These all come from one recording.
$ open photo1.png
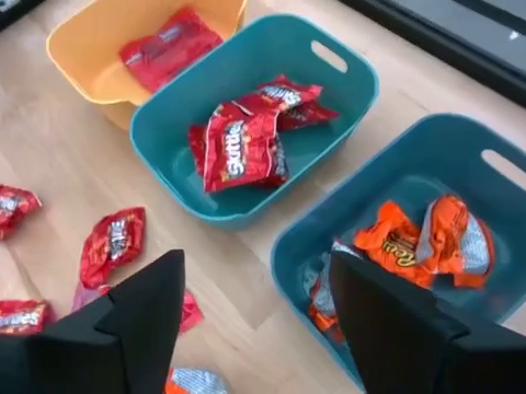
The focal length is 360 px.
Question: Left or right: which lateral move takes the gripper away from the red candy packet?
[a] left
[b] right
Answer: b

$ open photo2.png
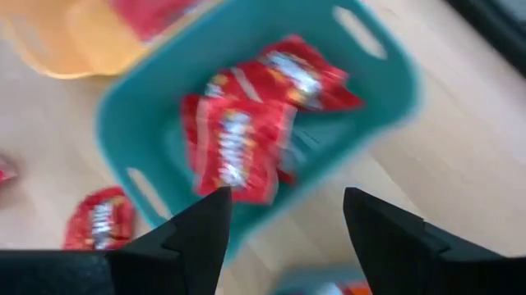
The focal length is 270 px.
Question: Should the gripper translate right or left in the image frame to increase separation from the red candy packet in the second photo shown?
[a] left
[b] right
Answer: b

